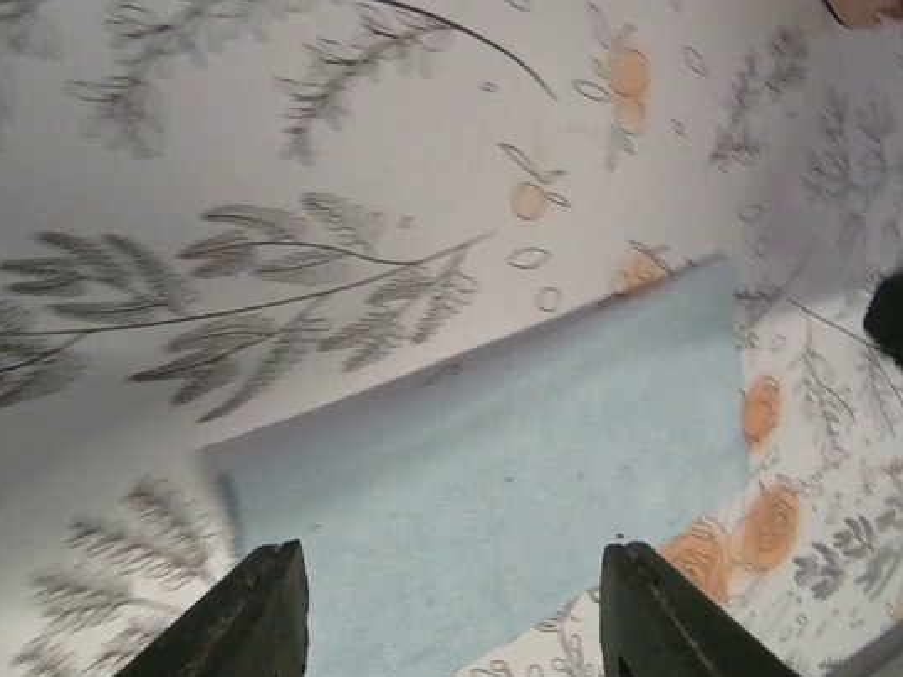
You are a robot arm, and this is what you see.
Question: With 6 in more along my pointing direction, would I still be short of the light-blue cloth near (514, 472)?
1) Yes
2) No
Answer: 2

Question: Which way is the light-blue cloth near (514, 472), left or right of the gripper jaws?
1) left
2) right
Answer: 2

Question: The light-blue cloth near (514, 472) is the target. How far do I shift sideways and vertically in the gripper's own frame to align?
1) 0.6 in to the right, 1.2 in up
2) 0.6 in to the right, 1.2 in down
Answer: 2

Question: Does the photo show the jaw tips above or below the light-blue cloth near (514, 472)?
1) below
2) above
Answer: 1

